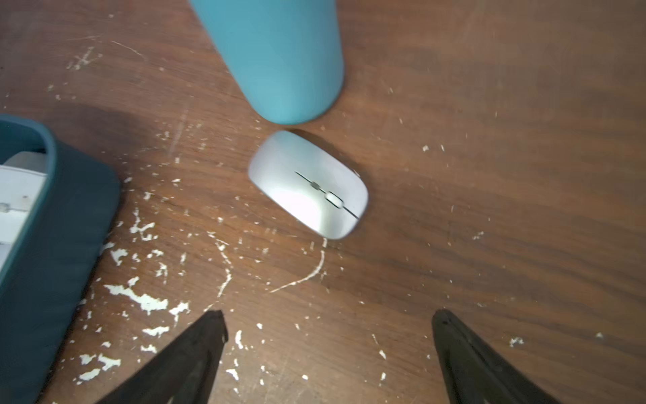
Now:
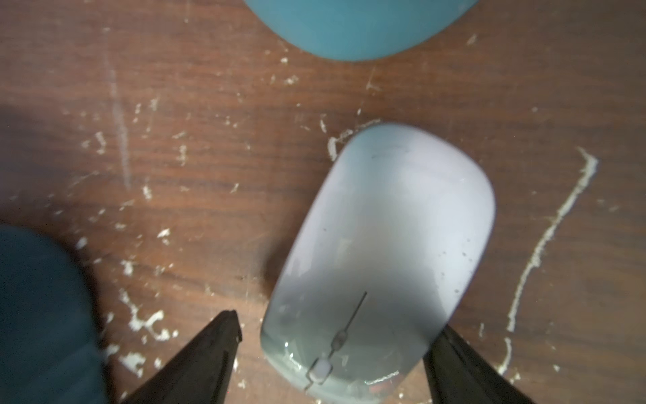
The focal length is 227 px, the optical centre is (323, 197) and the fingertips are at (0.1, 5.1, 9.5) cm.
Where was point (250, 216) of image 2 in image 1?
[222, 178]
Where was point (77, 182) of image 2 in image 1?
[144, 150]
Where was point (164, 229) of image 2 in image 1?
[177, 178]
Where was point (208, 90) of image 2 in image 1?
[224, 125]
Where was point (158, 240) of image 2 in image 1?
[171, 183]
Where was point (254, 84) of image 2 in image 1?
[243, 126]
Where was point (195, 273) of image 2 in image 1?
[183, 202]
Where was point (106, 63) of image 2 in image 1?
[185, 107]
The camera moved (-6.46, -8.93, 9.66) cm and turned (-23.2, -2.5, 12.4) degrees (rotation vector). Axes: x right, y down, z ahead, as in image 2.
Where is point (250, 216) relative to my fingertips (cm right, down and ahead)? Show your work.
In image 1: (222, 178)
Lens distortion: small
With the camera's turn undone = (222, 178) rotated by (23.2, 2.5, -12.4) degrees = (212, 103)
Parallax in y = 103 − 216 = -113 px
Pixels from centre = 103 − 197 = -94 px
Depth = (focal length × move down − pixels from centre × move ahead) / parallax = (227 × (-8.93) − (-94) × 9.66) / (-113) = (-2027.11 − (-908.04)) / (-113) = -1119.07 / (-113) = 9.9 cm
Right of the camera = (x − centre x) × depth / focal length = (250 − 323) × 9.9 / 227 = -3.2 cm
Down from the camera = (y − centre y) × depth / focal length = (216 − 197) × 9.9 / 227 = 0.8 cm
Offset = (right, down, depth) − fingertips = (-3.2, 0.8, 9.9) − (0.1, 5.1, 9.5) = (-3.3, -4.3, 0.4) cm
Between the fingers? no
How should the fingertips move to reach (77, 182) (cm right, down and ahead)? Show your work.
In image 1: (144, 150)
Lens distortion: small
With the camera's turn undone = (144, 150) rotated by (23.2, 2.5, -12.4) degrees = (119, 91)
Parallax in y = 91 − 182 = -91 px
Pixels from centre = 91 − 197 = -106 px
Depth = (focal length × move down − pixels from centre × move ahead) / parallax = (227 × (-8.93) − (-106) × 9.66) / (-91) = (-2027.11 − (-1023.96)) / (-91) = -1003.15 / (-91) = 11.0 cm
Right of the camera = (x − centre x) × depth / focal length = (77 − 323) × 11.0 / 227 = -11.9 cm
Down from the camera = (y − centre y) × depth / focal length = (182 − 197) × 11.0 / 227 = -0.7 cm
Offset = (right, down, depth) − fingertips = (-11.9, -0.7, 11.0) − (0.1, 5.1, 9.5) = (-12.0, -5.8, 1.5) cm
Between the fingers? no
